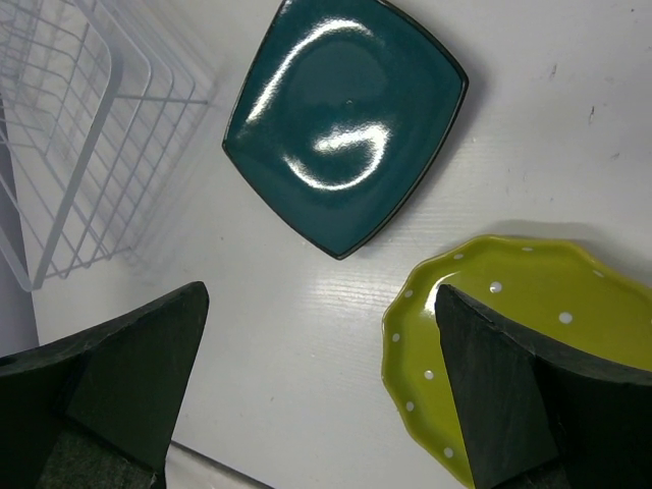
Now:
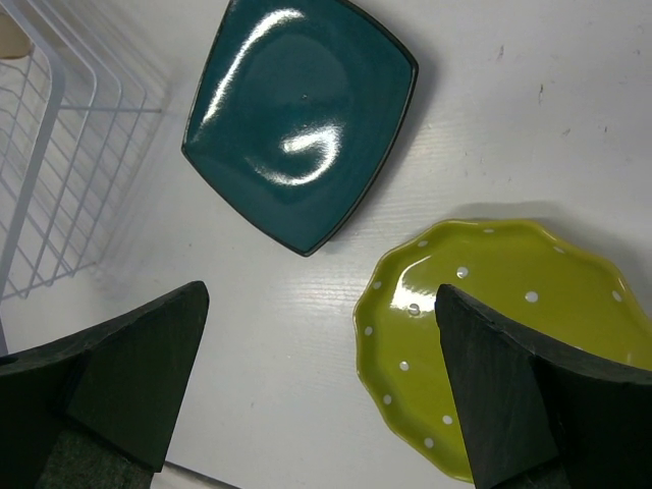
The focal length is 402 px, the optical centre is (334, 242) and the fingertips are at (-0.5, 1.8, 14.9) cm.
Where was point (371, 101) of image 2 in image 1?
[417, 112]
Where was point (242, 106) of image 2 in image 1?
[287, 108]
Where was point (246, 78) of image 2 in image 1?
[292, 81]
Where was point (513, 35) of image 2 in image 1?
[568, 55]
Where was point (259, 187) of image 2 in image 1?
[296, 188]
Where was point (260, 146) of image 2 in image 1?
[300, 148]
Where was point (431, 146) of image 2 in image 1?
[473, 160]
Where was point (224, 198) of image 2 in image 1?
[261, 195]
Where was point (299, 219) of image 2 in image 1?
[334, 222]
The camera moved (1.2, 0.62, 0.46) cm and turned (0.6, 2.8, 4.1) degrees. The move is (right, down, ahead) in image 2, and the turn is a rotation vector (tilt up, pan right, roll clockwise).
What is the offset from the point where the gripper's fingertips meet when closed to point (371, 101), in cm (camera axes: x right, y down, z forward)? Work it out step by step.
Same point in image 1: (417, 112)
Lens distortion: small
Without the rotation = (417, 112) rotated by (-0.6, -2.8, -4.1) degrees = (387, 113)
Disparity in x = 387 − 371 = 16 px
Pixels from centre = 387 − 334 = 53 px
Depth = (focal length × move right − pixels from centre × move ahead) ÷ disparity = (402 × 1.2 − 53 × 0.46) ÷ 16 = (482.4 − 24.38) ÷ 16 = 458.02 ÷ 16 = 28.6 cm
Right of the camera = (x − centre x) × depth ÷ focal length = (371 − 334) × 28.6 ÷ 402 = 2.6 cm
Down from the camera = (y − centre y) × depth ÷ focal length = (101 − 242) × 28.6 ÷ 402 = -10.0 cm
Offset = (right, down, depth) − fingertips = (2.6, -10.0, 28.6) − (-0.5, 1.8, 14.9) = (3.1, -11.8, 13.7) cm
If I closed now, would that point be between the fingertips? no
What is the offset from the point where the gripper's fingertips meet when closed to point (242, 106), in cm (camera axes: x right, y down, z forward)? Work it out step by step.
Same point in image 1: (287, 108)
Lens distortion: small
Without the rotation = (287, 108) rotated by (-0.6, -2.8, -4.1) degrees = (258, 116)
Disparity in x = 258 − 242 = 16 px
Pixels from centre = 258 − 334 = -76 px
Depth = (focal length × move right − pixels from centre × move ahead) ÷ disparity = (402 × 1.2 − (-76) × 0.46) ÷ 16 = (482.4 − (-34.96)) ÷ 16 = 517.36 ÷ 16 = 32.3 cm
Right of the camera = (x − centre x) × depth ÷ focal length = (242 − 334) × 32.3 ÷ 402 = -7.4 cm
Down from the camera = (y − centre y) × depth ÷ focal length = (106 − 242) × 32.3 ÷ 402 = -10.9 cm
Offset = (right, down, depth) − fingertips = (-7.4, -10.9, 32.3) − (-0.5, 1.8, 14.9) = (-6.9, -12.7, 17.4) cm
If I closed now, would that point be between the fingertips? no
